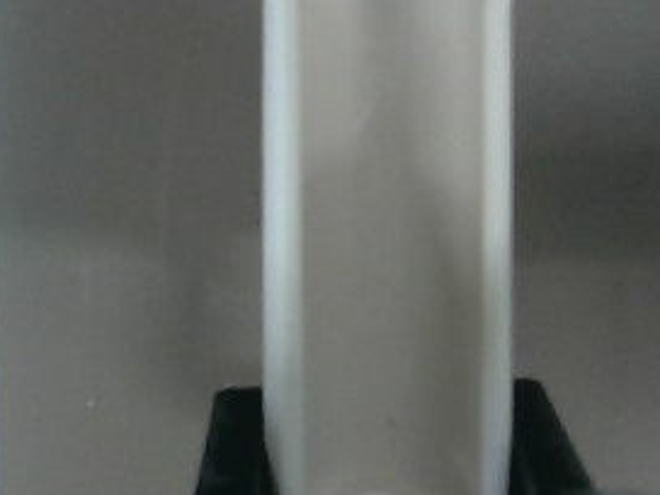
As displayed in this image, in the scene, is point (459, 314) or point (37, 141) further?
point (37, 141)

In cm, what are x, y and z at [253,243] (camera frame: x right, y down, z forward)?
(-1.5, -0.1, 21.8)

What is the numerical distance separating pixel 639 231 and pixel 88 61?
109 millimetres

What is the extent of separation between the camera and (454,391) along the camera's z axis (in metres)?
0.161

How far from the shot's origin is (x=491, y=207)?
6.24 inches

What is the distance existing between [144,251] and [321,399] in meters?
0.071

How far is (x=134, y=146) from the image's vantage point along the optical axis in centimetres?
21.2

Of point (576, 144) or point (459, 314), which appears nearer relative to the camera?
point (459, 314)

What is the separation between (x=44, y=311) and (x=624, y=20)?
0.404ft

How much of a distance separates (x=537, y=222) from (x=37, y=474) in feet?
0.367

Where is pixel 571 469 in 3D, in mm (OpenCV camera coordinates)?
(29, 27, 141)

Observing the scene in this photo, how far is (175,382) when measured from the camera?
0.743 feet

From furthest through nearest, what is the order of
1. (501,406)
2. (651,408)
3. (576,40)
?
1. (651,408)
2. (576,40)
3. (501,406)

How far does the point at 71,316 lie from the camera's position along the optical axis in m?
0.222

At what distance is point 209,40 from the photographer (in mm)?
206

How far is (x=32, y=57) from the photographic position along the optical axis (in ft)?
0.676

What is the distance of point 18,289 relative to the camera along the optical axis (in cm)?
22.0

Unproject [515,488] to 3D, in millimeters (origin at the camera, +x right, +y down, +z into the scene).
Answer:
(23, 30, 147)

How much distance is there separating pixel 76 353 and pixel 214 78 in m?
0.061

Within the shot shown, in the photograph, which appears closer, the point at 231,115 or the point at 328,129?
the point at 328,129

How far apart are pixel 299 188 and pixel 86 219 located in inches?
2.80

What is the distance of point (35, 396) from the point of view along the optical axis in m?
0.226

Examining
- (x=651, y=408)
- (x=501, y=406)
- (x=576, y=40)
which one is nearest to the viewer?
(x=501, y=406)
